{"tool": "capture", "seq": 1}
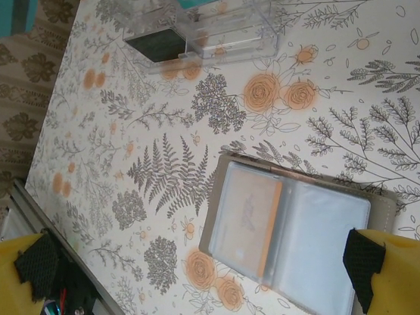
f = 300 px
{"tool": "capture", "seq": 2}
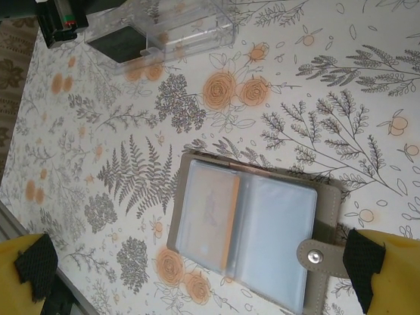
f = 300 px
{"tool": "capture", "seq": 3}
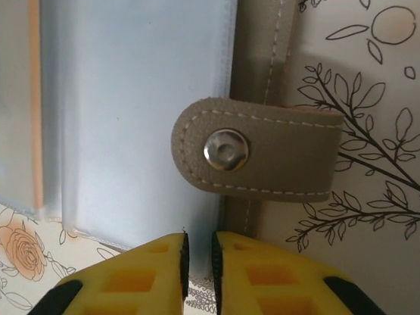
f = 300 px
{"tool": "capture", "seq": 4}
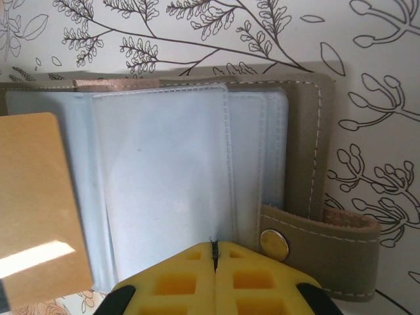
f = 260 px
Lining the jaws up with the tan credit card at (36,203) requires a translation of 7.3 centimeters left and 1.0 centimeters up.
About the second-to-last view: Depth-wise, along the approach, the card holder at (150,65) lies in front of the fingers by 1.2 centimeters.
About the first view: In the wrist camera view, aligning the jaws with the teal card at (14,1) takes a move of 13.3 centimeters left and 6.9 centimeters up.
